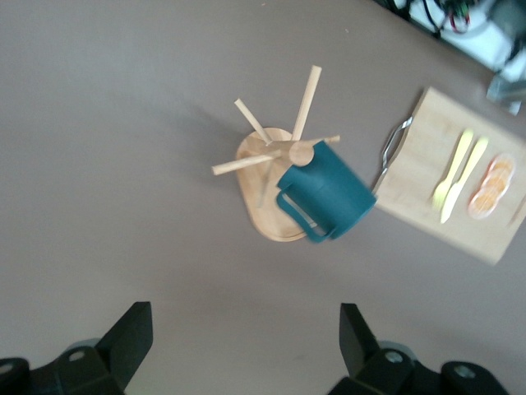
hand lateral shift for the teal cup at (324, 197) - right by 7.1 cm
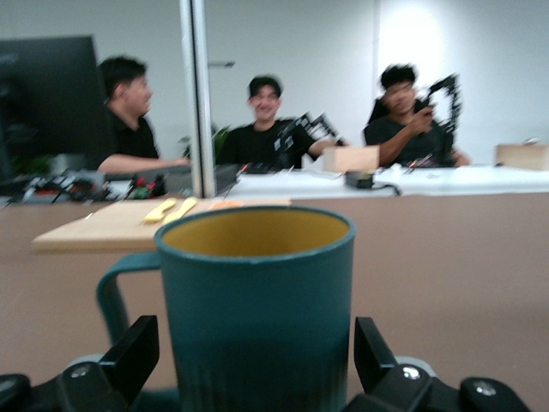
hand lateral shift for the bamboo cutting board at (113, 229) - left by 20.8 cm
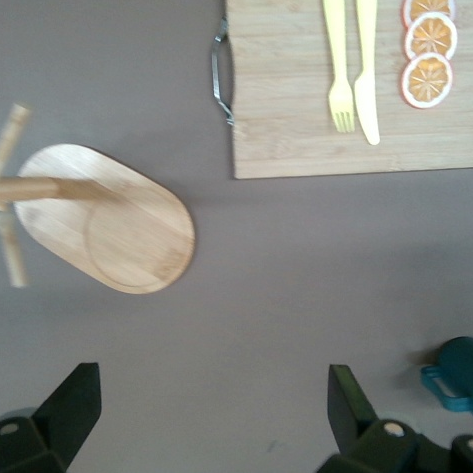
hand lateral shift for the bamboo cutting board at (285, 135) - right by 6.3 cm
